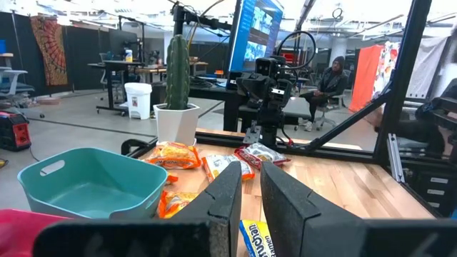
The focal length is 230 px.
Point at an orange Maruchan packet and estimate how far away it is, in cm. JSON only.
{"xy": [173, 155], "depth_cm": 60.0}
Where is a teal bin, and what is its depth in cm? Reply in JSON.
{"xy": [89, 183], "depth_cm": 46.8}
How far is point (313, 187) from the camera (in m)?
0.569
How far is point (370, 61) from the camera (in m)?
5.268
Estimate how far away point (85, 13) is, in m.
4.702
